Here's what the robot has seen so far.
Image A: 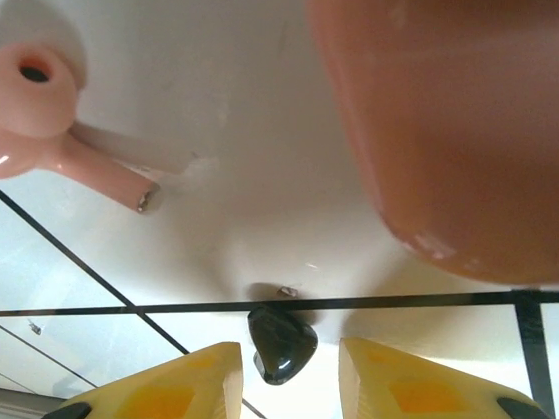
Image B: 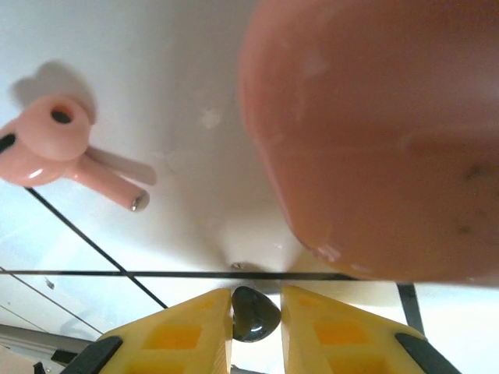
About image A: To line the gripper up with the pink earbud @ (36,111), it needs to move 0.035m to the left.
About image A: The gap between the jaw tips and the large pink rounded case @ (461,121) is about 0.068m.
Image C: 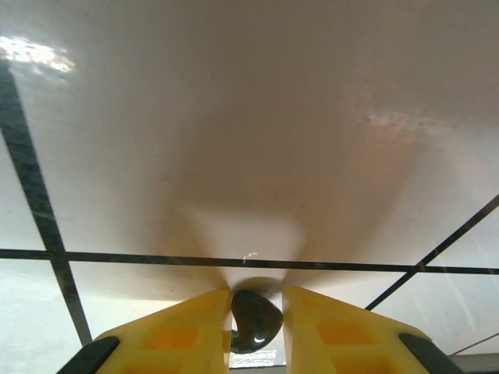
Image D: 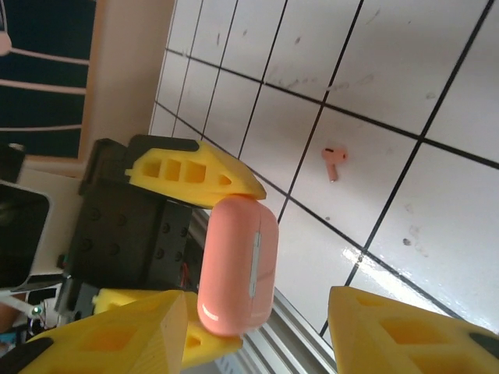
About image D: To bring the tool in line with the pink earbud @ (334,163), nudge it right.
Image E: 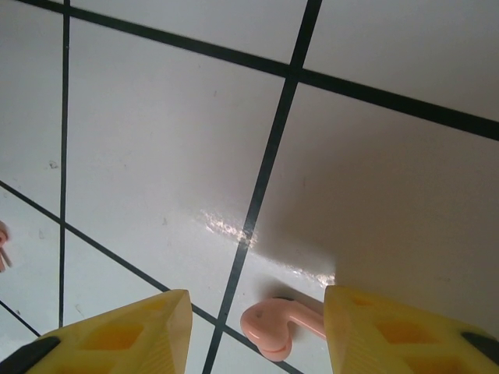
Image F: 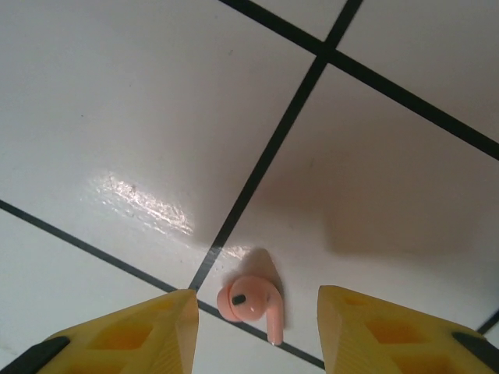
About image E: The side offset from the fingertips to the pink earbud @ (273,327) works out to 0.006m to the right.
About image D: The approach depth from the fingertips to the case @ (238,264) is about 0.027m.
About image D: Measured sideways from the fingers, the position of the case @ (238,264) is 0.007m to the left.
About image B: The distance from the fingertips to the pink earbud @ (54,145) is 0.068m.
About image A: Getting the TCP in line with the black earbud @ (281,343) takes 0.002m to the left and 0.008m up.
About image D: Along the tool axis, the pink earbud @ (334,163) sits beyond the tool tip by 0.190m.
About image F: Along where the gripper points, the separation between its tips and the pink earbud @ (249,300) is 0.007m.
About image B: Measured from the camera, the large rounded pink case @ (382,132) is 0.048m away.
